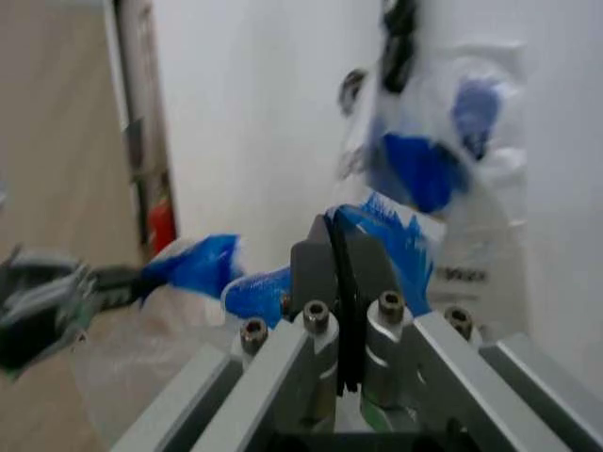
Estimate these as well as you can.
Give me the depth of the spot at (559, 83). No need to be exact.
The depth is 35 centimeters.
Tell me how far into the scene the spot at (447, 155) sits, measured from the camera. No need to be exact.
It's about 43 centimeters away.
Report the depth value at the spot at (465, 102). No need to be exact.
I'd say 41 centimeters.
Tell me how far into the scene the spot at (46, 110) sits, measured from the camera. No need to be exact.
Maybe 178 centimeters.
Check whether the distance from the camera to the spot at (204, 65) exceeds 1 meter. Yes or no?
No
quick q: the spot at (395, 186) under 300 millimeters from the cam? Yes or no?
No
